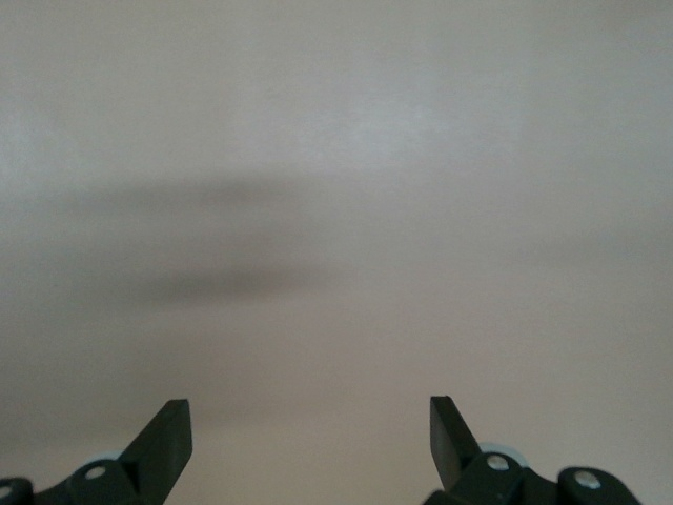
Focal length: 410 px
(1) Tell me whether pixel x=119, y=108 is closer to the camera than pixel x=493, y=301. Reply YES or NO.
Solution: YES.
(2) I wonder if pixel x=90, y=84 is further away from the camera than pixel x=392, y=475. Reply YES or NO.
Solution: NO.
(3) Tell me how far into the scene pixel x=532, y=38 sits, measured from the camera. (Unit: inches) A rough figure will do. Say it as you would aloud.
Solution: Seventeen inches.
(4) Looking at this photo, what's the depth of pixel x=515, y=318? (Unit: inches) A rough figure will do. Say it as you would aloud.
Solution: Twenty-one inches.
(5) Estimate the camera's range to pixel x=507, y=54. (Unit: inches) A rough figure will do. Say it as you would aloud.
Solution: Seventeen inches.
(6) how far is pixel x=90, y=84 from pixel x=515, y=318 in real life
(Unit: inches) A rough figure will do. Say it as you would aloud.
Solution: Twenty-two inches.
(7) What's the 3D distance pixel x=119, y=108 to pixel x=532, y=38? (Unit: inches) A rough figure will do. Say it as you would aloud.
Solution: Eighteen inches.
